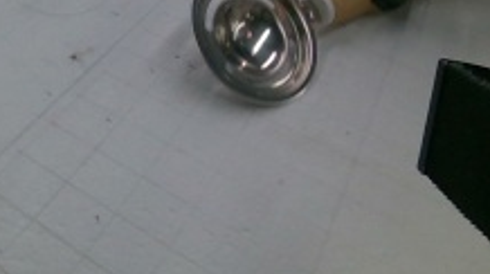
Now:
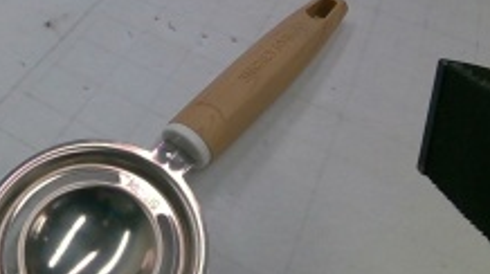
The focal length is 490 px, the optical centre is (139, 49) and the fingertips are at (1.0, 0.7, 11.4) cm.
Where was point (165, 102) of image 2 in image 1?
[184, 137]
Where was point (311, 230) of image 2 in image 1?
[325, 271]
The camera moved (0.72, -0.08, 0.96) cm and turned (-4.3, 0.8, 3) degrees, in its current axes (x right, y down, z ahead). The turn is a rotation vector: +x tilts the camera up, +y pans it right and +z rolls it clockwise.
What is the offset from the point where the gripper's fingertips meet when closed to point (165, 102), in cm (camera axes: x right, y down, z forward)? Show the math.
Match in image 1: (184, 137)
Lens distortion: small
Corrected for the turn = (184, 137) rotated by (4.3, -0.8, -3) degrees = (180, 97)
Shift in x = 180 - 165 = 15 px
Pixels from centre = 180 - 139 = 41 px
Depth = (focal length × move right - pixels from centre × move ahead) / shift = (490 × 0.72 - 41 × 0.96) / 15 = (352.8 - 39.36) / 15 = 313.44 / 15 = 20.9 cm
Right of the camera = (x - centre x) × depth / focal length = (165 - 139) × 20.9 / 490 = 1.1 cm
Down from the camera = (y - centre y) × depth / focal length = (102 - 49) × 20.9 / 490 = 2.3 cm
From the fingertips = (right, down, depth) - fingertips = (1.1, 2.3, 20.9) - (1.0, 0.7, 11.4) = (0.1, 1.6, 9.5) cm
Between the fingers? no
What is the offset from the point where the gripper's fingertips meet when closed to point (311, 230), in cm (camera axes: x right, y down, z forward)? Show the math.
Match in image 1: (325, 271)
Lens distortion: small, but there's too little parallax to triangulate reliably
Estimated depth ≈ 16.9 cm
Right of the camera = (x - centre x) × depth / focal length = (311 - 139) × 16.9 / 490 = 5.9 cm
Down from the camera = (y - centre y) × depth / focal length = (230 - 49) × 16.9 / 490 = 6.2 cm
From the fingertips = (right, down, depth) - fingertips = (5.9, 6.2, 16.9) - (1.0, 0.7, 11.4) = (4.9, 5.5, 5.5) cm
Between the fingers? no
